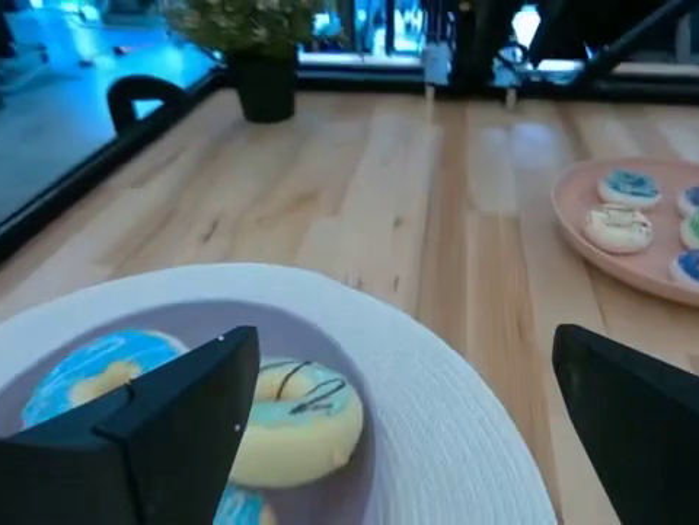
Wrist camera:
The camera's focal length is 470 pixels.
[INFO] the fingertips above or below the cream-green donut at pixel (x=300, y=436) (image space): above
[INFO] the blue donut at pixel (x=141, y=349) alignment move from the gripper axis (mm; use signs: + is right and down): (-124, 64)
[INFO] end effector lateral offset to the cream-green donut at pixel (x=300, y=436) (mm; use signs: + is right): -36
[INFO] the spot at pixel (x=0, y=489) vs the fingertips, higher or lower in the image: lower
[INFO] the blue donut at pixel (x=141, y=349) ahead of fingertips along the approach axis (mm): 112
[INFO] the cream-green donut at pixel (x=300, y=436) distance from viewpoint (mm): 182
